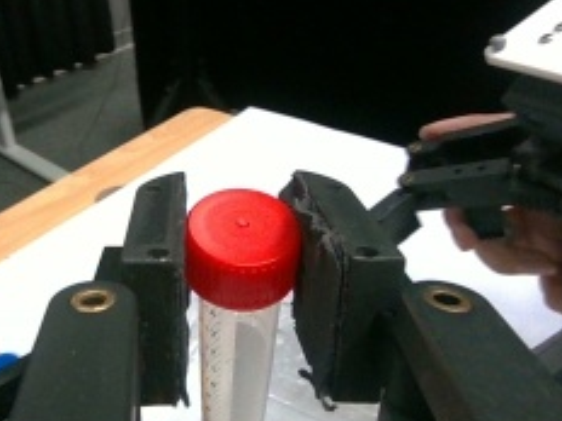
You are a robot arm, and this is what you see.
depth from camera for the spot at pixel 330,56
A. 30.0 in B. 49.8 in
B
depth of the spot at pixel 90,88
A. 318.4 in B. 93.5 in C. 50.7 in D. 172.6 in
B
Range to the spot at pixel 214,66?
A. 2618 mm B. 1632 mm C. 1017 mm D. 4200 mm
B
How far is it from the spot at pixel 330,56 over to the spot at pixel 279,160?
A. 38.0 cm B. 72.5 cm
B
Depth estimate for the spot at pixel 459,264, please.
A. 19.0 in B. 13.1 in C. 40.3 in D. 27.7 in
A
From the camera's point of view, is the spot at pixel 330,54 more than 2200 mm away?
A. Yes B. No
B
